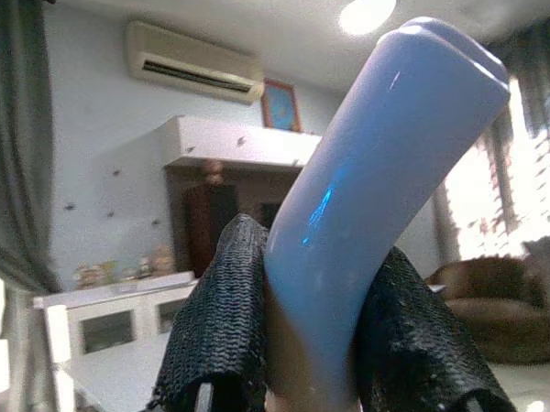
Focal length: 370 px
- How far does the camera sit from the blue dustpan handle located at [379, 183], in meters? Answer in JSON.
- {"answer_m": 0.067}
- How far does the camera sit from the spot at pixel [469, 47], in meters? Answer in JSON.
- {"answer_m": 0.069}
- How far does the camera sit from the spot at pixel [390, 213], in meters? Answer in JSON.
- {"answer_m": 0.068}
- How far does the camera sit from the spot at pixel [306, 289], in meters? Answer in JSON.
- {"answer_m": 0.068}
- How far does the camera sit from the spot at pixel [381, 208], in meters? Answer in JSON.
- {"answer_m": 0.067}
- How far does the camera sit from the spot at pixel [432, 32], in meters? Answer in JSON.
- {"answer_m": 0.066}
